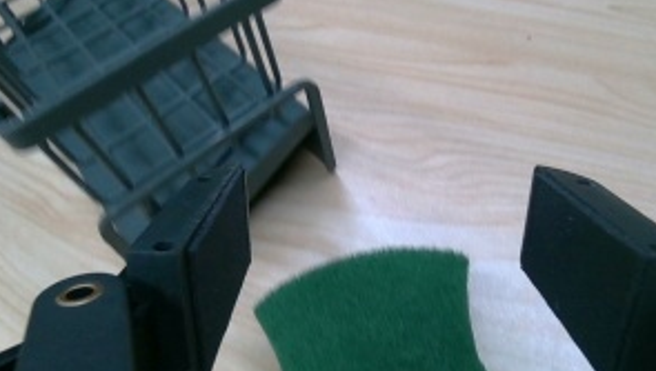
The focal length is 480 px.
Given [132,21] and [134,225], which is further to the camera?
[132,21]

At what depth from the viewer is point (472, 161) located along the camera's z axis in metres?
0.22

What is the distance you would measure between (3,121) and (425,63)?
0.647ft

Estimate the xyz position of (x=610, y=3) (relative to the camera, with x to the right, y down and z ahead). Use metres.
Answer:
(0.160, -0.103, 0.265)

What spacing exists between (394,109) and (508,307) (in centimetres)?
11.3

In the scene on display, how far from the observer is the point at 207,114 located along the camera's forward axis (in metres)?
0.20

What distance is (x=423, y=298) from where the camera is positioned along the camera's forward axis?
0.16 meters

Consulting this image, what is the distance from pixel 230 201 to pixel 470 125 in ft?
0.55

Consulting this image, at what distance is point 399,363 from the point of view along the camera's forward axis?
14.6cm

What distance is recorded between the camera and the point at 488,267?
0.618 ft

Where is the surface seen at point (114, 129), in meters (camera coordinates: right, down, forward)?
(-0.089, -0.023, 0.206)

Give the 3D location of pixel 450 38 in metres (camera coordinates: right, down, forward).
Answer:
(0.069, -0.083, 0.270)

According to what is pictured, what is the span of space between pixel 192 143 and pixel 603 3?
239 millimetres

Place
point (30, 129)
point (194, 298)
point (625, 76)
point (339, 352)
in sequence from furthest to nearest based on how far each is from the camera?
point (625, 76)
point (339, 352)
point (30, 129)
point (194, 298)

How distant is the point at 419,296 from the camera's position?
15.8cm

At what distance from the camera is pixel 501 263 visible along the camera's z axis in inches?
7.41

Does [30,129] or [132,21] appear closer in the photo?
[30,129]

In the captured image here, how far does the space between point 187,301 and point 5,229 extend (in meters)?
0.22

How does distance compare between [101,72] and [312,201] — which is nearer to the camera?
[101,72]

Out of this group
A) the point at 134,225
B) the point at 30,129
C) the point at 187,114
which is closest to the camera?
the point at 30,129

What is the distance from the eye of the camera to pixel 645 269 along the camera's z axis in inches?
2.68

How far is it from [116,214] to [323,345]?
0.256ft

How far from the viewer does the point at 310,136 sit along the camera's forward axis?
220 mm
